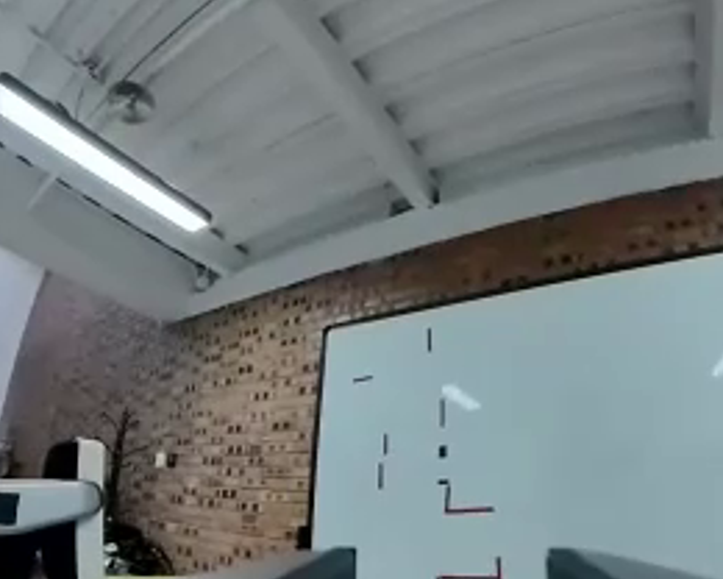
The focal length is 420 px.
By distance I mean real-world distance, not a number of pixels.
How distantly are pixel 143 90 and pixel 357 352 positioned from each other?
1.387 metres

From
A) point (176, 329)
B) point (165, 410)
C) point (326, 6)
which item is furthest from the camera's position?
point (176, 329)

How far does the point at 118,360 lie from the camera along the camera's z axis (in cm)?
362.4

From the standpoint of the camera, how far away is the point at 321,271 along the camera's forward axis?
8.393ft

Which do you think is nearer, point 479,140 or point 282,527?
point 282,527

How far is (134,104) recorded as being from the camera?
159.7cm

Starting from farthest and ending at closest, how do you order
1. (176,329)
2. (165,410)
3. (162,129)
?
1. (176,329)
2. (165,410)
3. (162,129)

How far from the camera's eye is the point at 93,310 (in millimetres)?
4507

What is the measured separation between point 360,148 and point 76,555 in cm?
224.6

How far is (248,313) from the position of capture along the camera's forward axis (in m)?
2.780

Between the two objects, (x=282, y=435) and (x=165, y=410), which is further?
(x=165, y=410)

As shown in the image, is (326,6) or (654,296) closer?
(654,296)

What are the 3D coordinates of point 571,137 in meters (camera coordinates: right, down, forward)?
(1.071, -0.829, 1.995)

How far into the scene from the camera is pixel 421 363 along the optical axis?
1.038 meters

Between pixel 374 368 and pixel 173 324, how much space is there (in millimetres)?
2646

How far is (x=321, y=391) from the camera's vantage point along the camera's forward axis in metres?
1.185

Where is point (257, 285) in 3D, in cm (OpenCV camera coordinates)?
(-70.0, -3.3, 285.3)

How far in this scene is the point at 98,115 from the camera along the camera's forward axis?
2085 mm

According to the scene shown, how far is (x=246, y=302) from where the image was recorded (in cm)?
285.3

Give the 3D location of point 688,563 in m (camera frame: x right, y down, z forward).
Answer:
(0.573, 0.490, 0.513)

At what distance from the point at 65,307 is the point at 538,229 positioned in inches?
230.45

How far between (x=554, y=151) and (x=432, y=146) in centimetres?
66.7

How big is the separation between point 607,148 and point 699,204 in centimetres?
67.1
